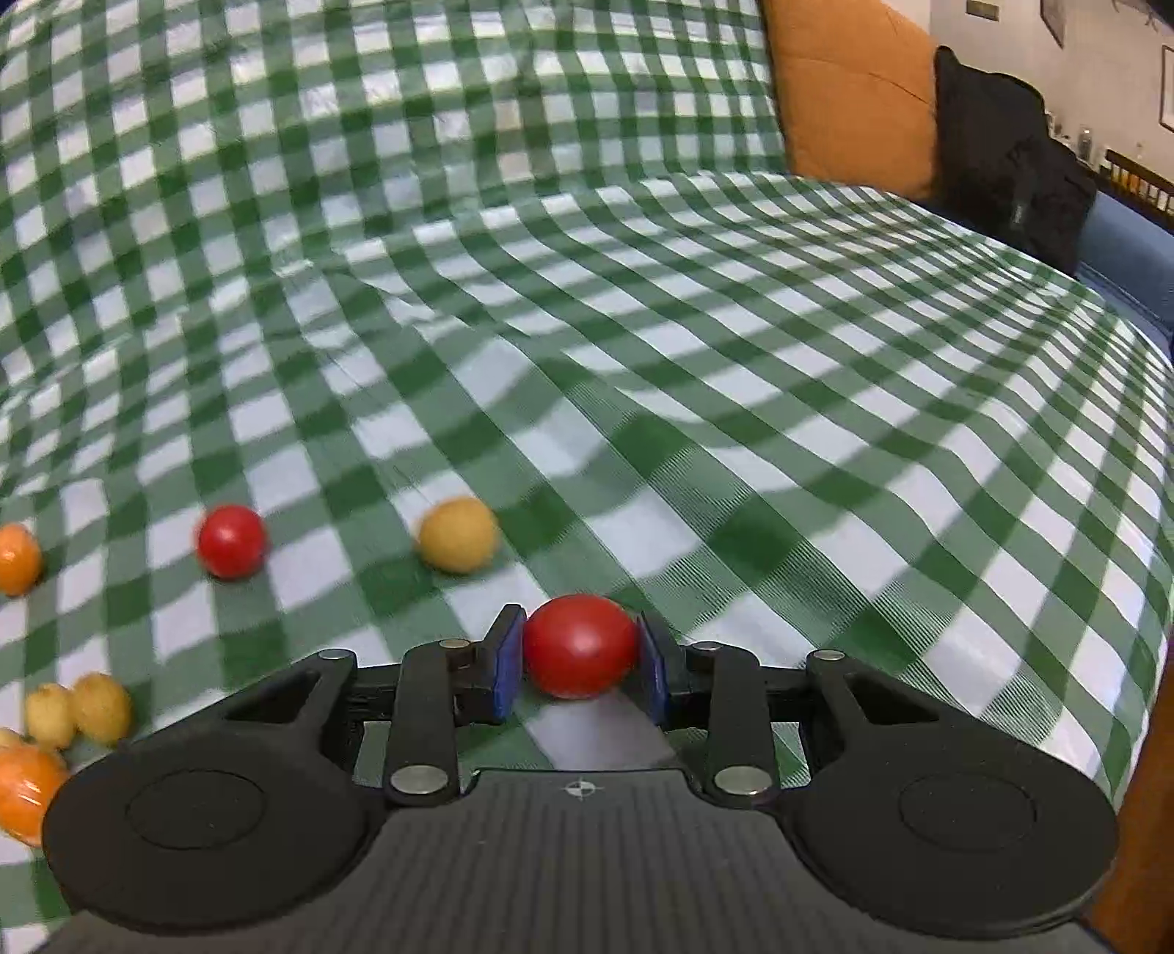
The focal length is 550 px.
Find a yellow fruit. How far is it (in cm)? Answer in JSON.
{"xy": [457, 544], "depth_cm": 17.9}
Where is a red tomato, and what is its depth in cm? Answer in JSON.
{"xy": [580, 644], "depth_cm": 12.4}
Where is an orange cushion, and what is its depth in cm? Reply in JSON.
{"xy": [852, 103], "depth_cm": 57.3}
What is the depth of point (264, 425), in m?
0.25
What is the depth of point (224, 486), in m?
0.22
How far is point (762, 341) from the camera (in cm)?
31.1
